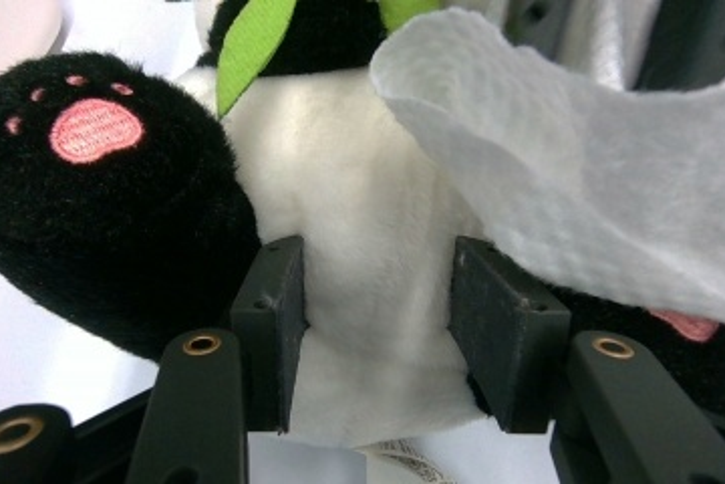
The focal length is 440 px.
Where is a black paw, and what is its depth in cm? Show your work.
Position in the image: (95, 190)
Opposite edges: (18, 287), (200, 105)
Size in the image = √((200 − 18)² + (287 − 105)²) = 257 px
True size ≈ 4.8 cm
Distance = focal length × true size ÷ size in the image = 440 × 4.8 ÷ 257 = 8.2 cm
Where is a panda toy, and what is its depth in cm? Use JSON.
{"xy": [357, 182], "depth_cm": 10.6}
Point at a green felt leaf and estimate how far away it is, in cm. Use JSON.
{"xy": [250, 47], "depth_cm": 9.6}
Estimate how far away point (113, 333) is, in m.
0.09
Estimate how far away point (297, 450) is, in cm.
17.1
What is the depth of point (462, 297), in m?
0.09
